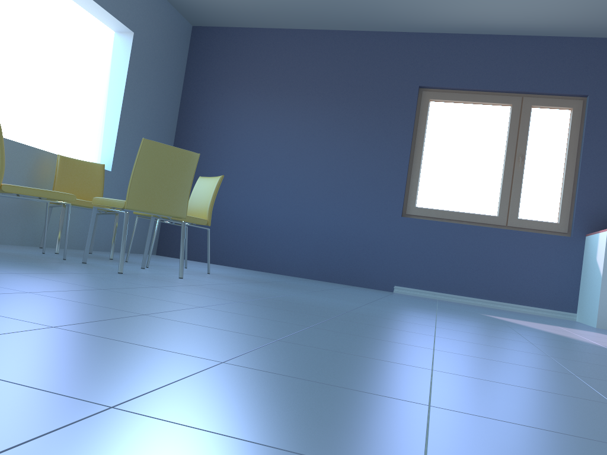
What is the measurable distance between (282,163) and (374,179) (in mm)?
942

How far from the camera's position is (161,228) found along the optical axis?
556 cm

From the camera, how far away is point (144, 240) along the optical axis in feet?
17.4

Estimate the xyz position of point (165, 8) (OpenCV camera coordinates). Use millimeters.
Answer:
(-1349, -2143, 5144)

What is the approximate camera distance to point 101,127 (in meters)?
4.71

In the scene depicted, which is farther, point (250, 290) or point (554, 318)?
point (554, 318)

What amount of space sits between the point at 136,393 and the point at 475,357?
1.11 metres

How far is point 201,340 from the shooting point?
120cm

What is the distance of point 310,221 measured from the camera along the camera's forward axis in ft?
16.9

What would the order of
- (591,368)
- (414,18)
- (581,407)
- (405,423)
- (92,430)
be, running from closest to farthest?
(92,430)
(405,423)
(581,407)
(591,368)
(414,18)

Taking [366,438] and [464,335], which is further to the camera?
[464,335]

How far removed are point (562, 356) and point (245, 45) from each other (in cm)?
460

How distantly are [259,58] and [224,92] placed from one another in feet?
1.66

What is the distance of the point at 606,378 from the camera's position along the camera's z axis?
59.5 inches

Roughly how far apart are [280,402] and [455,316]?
2470mm

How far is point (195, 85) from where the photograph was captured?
560 cm

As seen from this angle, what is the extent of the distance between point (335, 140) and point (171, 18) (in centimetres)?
205

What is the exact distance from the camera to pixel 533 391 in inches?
45.9

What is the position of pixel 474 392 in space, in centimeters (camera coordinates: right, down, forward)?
(35, 33, 107)

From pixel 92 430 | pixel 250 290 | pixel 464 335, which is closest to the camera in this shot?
pixel 92 430

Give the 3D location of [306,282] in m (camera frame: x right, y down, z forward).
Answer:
(0.02, 0.46, 4.45)

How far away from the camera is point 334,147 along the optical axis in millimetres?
5161

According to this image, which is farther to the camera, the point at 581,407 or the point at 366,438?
the point at 581,407
